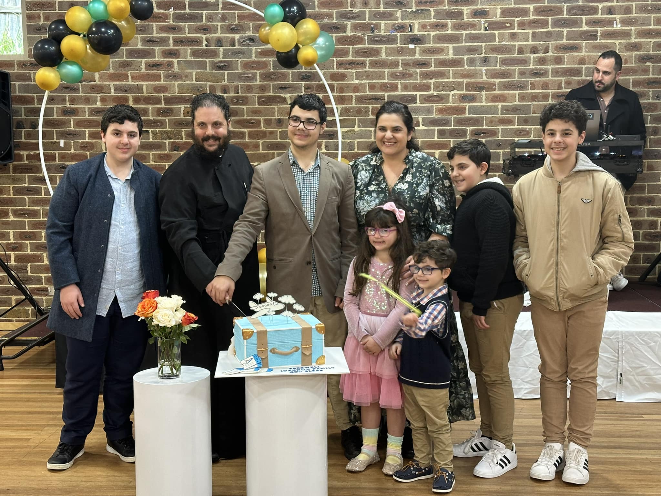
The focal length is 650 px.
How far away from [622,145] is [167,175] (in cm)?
326

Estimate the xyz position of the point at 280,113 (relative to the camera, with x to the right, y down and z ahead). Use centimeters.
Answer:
(-41, -110, 532)

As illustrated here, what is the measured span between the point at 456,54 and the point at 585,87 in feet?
3.41

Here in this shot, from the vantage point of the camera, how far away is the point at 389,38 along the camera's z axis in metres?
5.20

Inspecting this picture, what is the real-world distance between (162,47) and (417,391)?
381cm

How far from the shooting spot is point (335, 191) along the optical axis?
2.93m

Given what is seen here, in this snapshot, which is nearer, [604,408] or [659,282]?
[604,408]

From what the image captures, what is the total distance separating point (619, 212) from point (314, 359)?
1402mm

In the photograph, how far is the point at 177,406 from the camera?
241 centimetres

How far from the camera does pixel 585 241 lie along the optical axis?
269cm

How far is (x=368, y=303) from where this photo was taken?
280 centimetres

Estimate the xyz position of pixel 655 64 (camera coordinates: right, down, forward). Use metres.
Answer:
(2.59, -1.46, 5.16)

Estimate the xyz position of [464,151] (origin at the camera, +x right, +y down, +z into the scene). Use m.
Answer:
(0.59, -0.42, 2.85)

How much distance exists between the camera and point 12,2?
5.34m

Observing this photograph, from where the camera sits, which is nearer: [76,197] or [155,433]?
[155,433]

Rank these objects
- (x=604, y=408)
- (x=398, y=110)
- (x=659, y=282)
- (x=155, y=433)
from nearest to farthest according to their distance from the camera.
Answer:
(x=155, y=433), (x=398, y=110), (x=604, y=408), (x=659, y=282)

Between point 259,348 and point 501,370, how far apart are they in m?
1.14

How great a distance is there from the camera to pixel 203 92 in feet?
17.6

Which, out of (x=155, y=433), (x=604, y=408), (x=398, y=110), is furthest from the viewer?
(x=604, y=408)

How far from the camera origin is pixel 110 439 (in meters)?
3.06

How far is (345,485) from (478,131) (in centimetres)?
341

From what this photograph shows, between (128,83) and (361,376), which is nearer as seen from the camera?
(361,376)

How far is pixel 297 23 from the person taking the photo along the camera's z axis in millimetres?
4469
